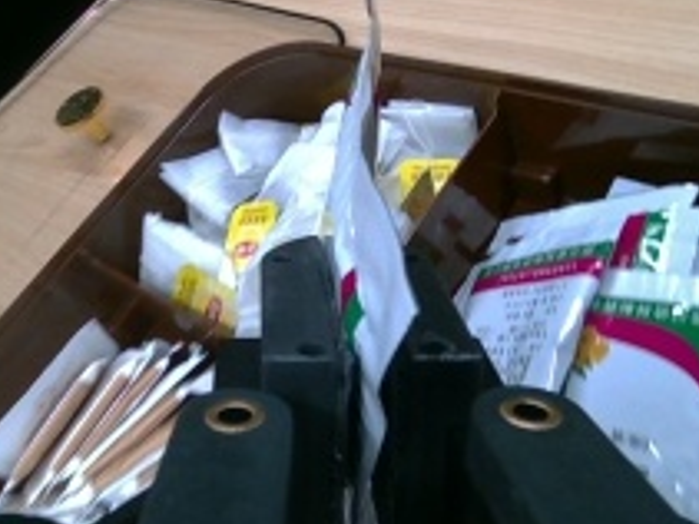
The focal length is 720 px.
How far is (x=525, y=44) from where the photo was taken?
35.4 cm

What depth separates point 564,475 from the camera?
0.06 m

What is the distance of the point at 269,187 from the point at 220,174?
0.03 metres

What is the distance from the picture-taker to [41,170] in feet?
1.40

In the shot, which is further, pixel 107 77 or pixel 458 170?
pixel 107 77

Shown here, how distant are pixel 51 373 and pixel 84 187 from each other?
168 mm

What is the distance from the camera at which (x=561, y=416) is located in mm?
72

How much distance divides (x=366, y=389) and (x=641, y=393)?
0.452ft

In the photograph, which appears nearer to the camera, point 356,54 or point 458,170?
point 458,170

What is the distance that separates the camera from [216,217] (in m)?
0.29

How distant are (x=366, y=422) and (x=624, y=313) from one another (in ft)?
0.49

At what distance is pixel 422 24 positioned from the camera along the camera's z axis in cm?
38.8

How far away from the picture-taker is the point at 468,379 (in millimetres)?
77

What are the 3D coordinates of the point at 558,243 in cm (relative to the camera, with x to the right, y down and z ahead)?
(6.7, -0.6, 24.3)

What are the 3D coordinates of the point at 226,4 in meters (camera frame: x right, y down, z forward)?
(-0.082, -0.170, 0.467)

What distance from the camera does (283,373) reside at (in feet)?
0.25

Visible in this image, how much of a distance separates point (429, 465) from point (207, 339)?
183mm

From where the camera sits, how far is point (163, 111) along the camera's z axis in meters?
0.42

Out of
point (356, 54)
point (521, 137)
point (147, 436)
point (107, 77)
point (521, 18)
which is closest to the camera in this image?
point (147, 436)

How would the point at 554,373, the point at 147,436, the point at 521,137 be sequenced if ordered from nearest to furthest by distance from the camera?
1. the point at 554,373
2. the point at 147,436
3. the point at 521,137

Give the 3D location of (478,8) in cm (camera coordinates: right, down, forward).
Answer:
(6.7, -13.3, 38.1)

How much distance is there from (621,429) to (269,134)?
0.19m

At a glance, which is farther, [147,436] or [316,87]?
[316,87]
